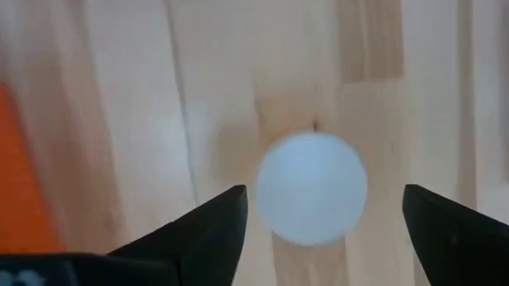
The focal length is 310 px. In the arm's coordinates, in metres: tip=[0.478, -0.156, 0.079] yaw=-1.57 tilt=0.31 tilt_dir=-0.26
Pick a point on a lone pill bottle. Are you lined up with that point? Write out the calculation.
Lone pill bottle: pixel (311, 189)
Going straight down, the gripper lands at: (324, 192)
Gap right in the picture: about -0.005 m
Gap up in the picture: about 0.002 m
Picture right, in the arm's axes = (cos(yaw), sin(yaw)) = (cos(-1.57), sin(-1.57)) = (0.001, -1.000)
Picture up, in the arm's axes = (-sin(yaw), cos(yaw)) = (1.000, 0.001)
Move = gap right * picture right + gap up * picture up = -0.005 * (0.001, -1.000) + 0.002 * (1.000, 0.001) = (0.002, 0.005) m
Goal = tip + move = (0.478, -0.156) + (0.002, 0.005) = (0.480, -0.151) m
Distance to move = sqrt(0.002^2 + 0.005^2) = 0.005 m
Lined up (within 0.02 m)? 0.005 < 0.02, so yes
